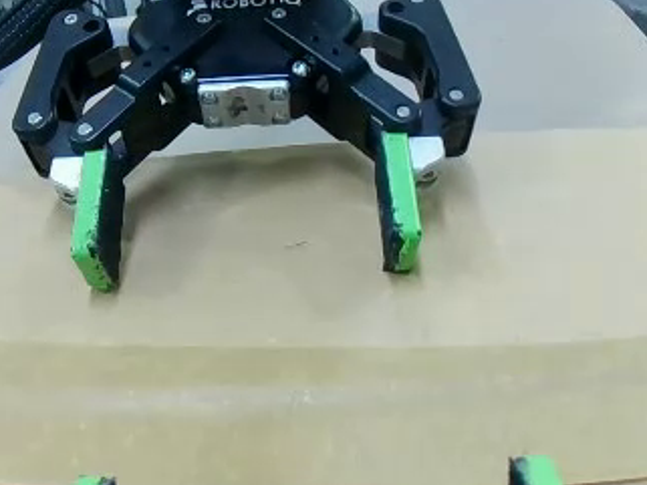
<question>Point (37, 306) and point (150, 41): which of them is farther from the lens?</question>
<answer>point (150, 41)</answer>
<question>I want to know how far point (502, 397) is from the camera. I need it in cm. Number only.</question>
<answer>16.8</answer>
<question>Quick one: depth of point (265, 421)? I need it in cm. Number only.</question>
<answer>16.4</answer>
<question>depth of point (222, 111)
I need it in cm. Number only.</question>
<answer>24.4</answer>
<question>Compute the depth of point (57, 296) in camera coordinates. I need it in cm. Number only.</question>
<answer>20.6</answer>
